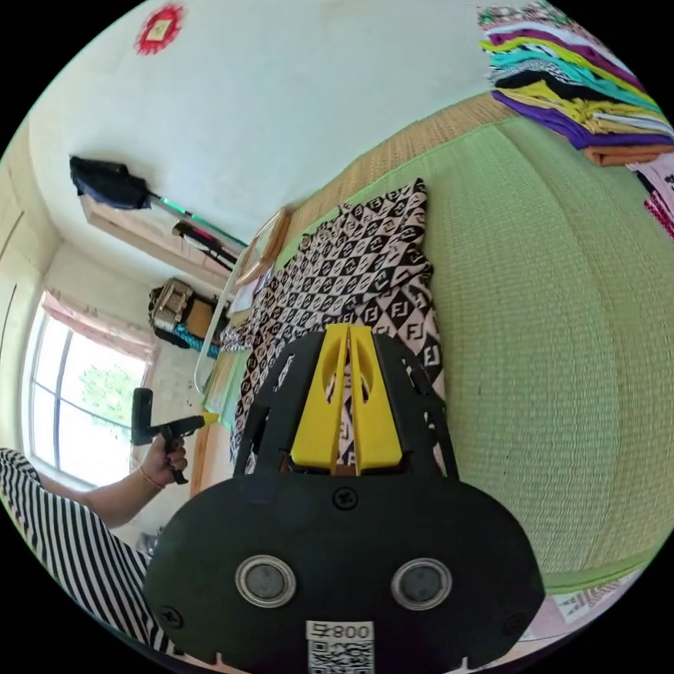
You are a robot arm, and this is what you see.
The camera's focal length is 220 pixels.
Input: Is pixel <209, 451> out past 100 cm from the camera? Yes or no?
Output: yes
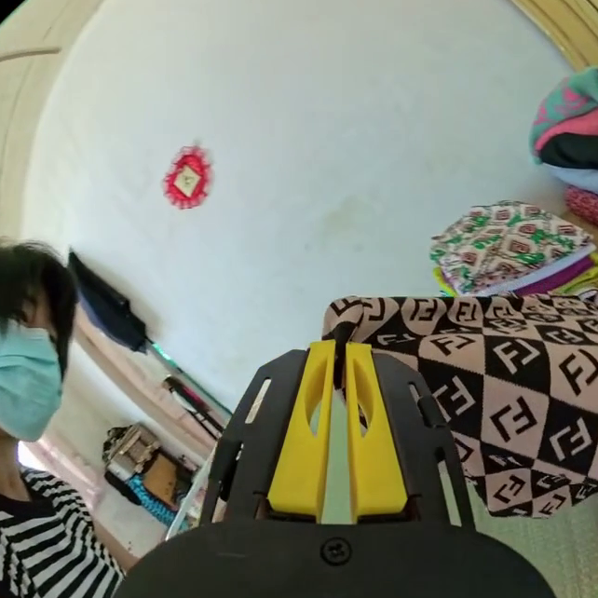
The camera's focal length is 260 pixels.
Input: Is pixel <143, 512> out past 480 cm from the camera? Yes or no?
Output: no
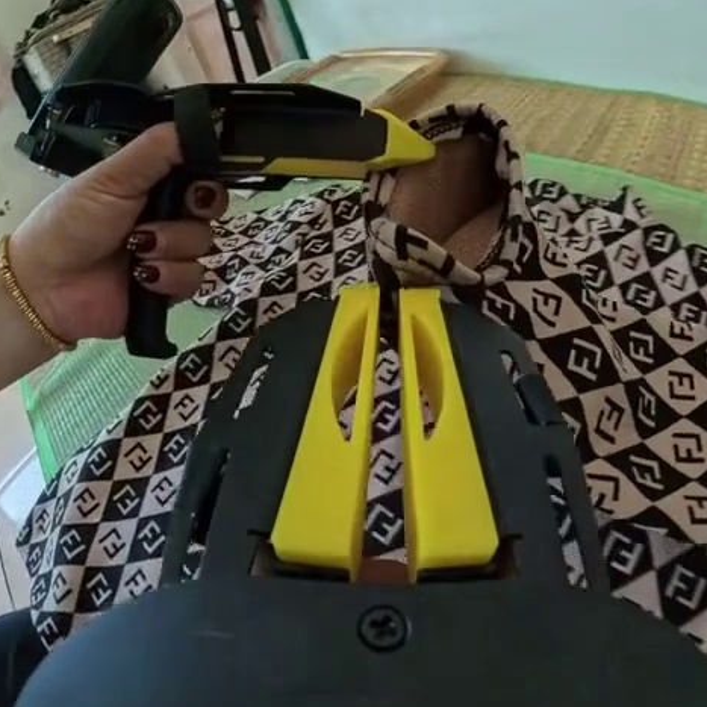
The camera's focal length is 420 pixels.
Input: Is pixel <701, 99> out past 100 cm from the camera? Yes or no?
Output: no
